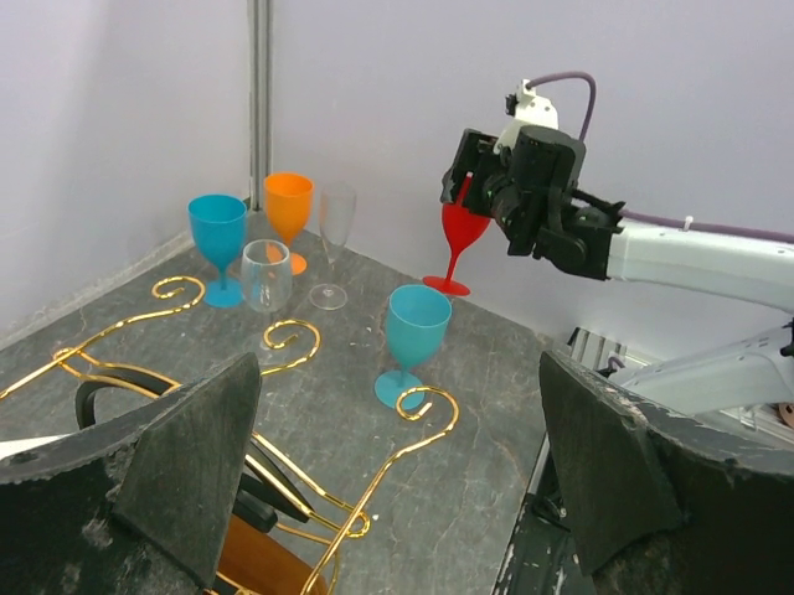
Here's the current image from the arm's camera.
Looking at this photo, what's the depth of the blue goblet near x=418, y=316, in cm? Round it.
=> Judging by eye, the blue goblet near x=418, y=316 is 65 cm from the camera.
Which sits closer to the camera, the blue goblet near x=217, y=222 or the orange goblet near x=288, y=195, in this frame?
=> Depth-wise, of the blue goblet near x=217, y=222 and the orange goblet near x=288, y=195, the nearer is the blue goblet.
